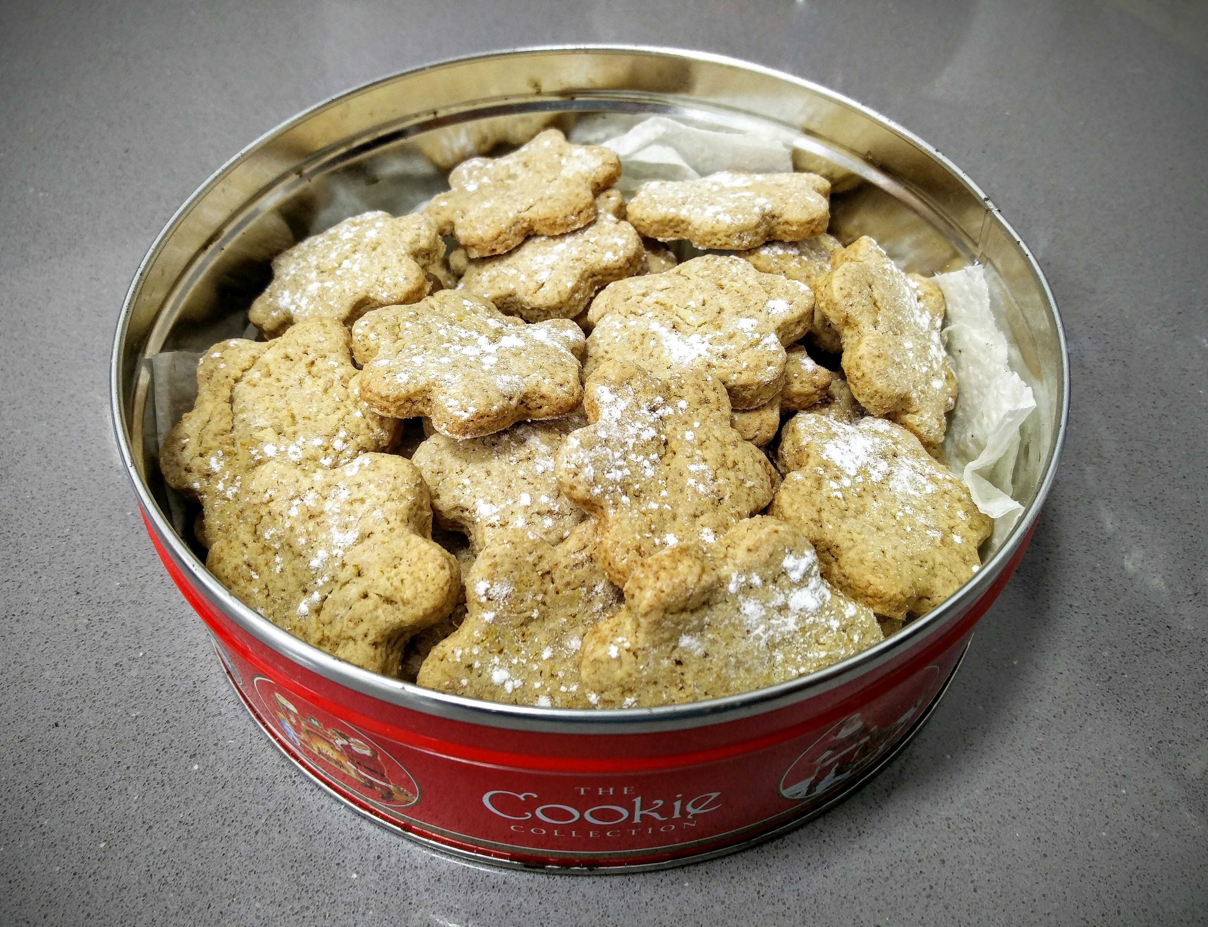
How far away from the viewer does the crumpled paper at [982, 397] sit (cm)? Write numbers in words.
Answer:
Thirty-one centimetres.
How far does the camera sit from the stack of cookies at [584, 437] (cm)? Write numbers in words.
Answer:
Twenty-six centimetres.
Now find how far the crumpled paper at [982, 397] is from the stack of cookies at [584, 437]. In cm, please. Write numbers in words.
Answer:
Ten centimetres.
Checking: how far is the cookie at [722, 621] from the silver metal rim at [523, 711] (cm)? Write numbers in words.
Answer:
Five centimetres.
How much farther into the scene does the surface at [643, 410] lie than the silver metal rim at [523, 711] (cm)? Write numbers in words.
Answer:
Five centimetres.
